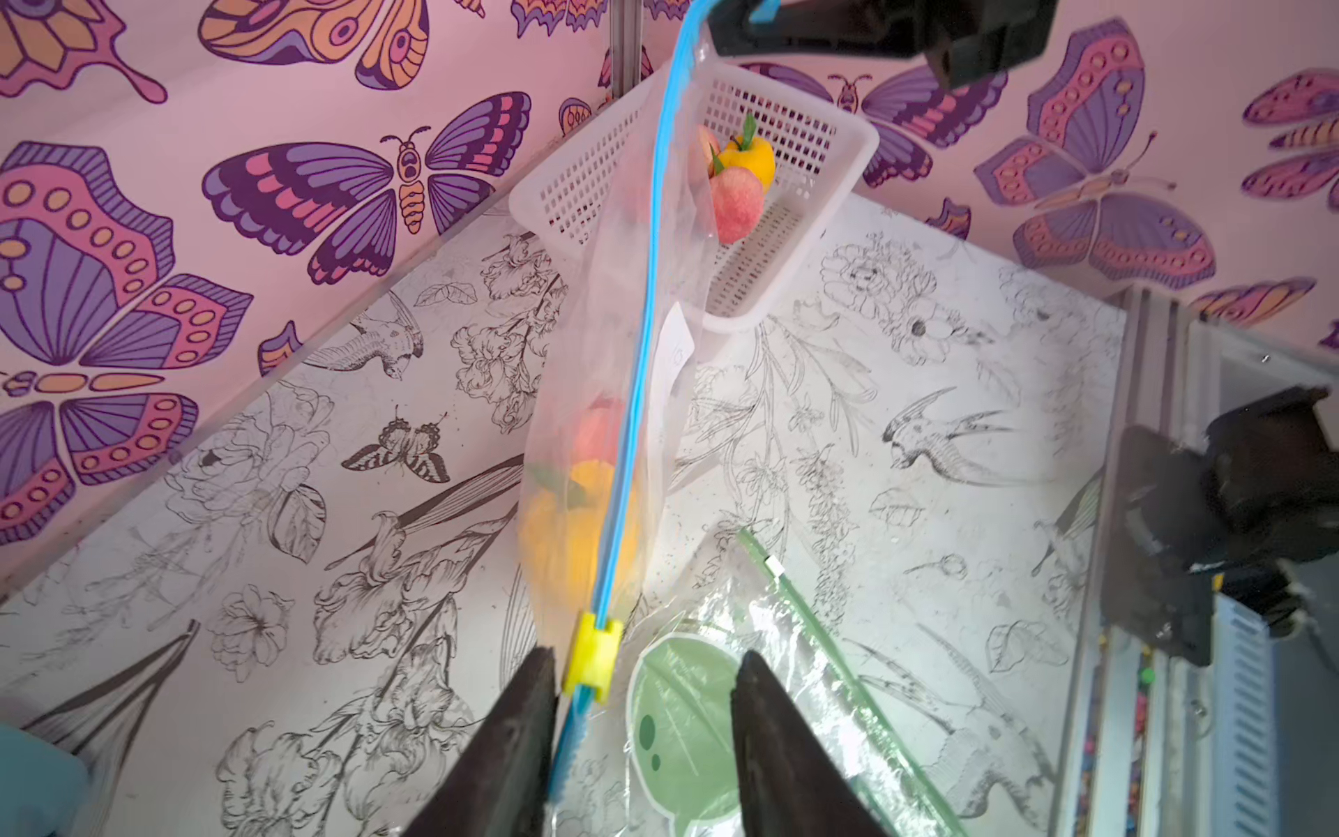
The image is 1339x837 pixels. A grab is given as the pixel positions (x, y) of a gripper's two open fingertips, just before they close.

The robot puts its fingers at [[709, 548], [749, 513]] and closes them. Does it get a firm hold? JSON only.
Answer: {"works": false, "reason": "off_balance"}

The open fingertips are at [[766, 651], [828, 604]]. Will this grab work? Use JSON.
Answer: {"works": true}

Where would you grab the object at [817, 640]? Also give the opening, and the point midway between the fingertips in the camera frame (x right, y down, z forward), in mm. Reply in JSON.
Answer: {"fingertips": [[763, 640], [811, 586]], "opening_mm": 57, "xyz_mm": [110, 148, 366]}

